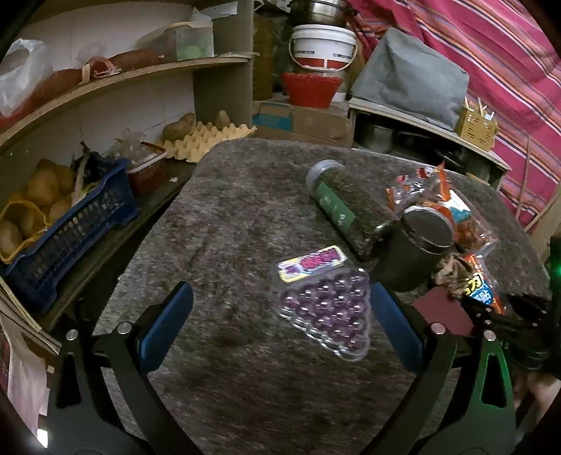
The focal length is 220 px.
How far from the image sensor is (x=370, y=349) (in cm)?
14.6

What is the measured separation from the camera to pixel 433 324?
0.063m

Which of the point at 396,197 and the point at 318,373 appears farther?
the point at 396,197

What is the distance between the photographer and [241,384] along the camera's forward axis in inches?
4.87

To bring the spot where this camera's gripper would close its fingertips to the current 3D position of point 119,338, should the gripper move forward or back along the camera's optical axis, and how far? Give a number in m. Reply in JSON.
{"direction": "back", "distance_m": 0.076}

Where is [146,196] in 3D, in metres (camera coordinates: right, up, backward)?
(-0.323, 0.064, -0.448)

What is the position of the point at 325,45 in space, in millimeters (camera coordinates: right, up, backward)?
(190, 744, -663)

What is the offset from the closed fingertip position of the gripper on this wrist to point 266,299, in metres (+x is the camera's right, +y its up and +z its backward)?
(-0.012, -0.032, -0.052)

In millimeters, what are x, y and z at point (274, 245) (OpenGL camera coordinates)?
(-7, -24, -231)

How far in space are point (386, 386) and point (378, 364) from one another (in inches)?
0.88

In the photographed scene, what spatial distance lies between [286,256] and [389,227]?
108 millimetres

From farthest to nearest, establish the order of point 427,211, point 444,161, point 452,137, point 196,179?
point 444,161
point 452,137
point 196,179
point 427,211

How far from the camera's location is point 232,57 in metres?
0.498

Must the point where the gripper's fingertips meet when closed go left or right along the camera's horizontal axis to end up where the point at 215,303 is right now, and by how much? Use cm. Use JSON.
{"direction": "left", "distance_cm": 5.7}

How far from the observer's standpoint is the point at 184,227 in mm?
246

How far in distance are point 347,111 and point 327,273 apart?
70.3cm

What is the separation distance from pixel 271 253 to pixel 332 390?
146 millimetres

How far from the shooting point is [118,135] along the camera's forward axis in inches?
18.61

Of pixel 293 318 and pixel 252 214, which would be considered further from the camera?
pixel 252 214

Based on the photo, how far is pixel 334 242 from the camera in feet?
0.781

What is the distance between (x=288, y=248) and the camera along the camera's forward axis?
0.751 ft

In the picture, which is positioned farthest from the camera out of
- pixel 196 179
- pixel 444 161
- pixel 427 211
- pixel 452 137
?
pixel 444 161

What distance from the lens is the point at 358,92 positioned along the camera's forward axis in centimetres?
80.7

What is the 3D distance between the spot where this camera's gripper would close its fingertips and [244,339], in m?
0.067

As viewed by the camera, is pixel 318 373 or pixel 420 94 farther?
pixel 420 94

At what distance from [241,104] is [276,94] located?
1.007 feet

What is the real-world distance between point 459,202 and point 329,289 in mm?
233
